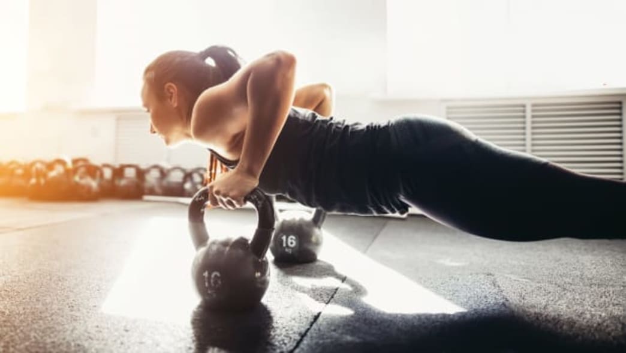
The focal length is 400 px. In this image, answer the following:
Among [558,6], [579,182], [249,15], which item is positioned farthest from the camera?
[249,15]

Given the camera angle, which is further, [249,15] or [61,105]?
[61,105]

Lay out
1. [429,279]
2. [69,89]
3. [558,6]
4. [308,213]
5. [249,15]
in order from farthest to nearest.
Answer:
[69,89] → [249,15] → [558,6] → [308,213] → [429,279]

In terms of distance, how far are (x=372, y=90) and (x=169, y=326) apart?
2.44 meters

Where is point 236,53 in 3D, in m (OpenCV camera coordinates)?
(-0.19, -0.30, 0.97)

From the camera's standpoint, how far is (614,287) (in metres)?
1.16

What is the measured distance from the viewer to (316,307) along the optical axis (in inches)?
37.7

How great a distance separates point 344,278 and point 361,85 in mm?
2010

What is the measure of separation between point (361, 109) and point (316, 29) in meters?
0.71

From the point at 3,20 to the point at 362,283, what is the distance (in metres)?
4.83

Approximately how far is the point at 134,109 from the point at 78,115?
769mm

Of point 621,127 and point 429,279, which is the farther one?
point 621,127

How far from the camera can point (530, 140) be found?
9.09 feet

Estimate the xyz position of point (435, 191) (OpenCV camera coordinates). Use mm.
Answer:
(265, 33, 858)

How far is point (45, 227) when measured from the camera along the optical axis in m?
2.18

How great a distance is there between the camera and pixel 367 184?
884 millimetres

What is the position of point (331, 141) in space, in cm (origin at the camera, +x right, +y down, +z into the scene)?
(4, -8, 90)

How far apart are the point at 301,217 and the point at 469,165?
0.73 m

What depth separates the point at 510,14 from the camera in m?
2.67

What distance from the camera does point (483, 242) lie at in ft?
6.41

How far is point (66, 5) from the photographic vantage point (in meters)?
3.87

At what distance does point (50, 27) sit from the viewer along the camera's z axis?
3.96m

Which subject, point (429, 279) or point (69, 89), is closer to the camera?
point (429, 279)
